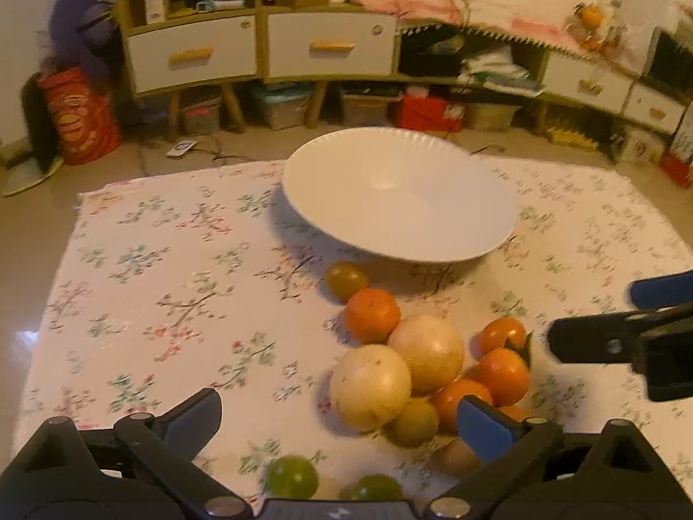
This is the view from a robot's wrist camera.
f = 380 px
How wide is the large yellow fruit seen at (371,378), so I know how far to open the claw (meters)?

around 0.046 meters

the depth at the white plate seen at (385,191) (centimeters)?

around 37.2 centimeters

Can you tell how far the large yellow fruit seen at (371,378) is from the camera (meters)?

around 0.205 meters

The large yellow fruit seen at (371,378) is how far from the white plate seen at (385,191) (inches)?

around 9.1 inches

